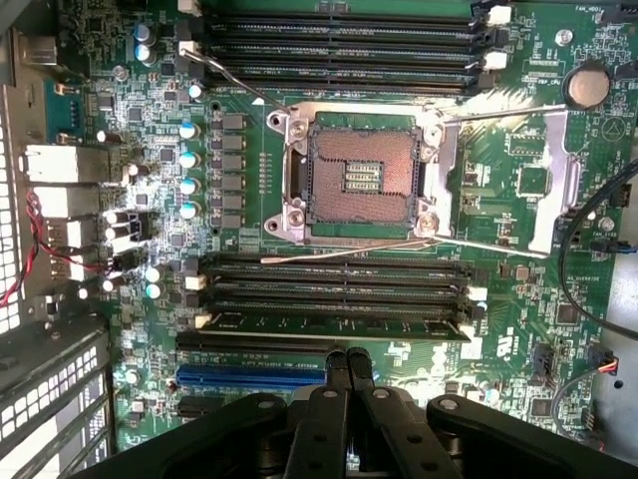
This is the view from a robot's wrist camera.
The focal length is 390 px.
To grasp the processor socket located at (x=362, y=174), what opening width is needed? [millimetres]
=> 57 millimetres
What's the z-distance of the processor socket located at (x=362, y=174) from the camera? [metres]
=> 0.210 metres
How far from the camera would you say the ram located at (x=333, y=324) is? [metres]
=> 0.207 metres
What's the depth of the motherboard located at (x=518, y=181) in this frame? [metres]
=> 0.210 metres
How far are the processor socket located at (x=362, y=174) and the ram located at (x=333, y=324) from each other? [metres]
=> 0.081 metres
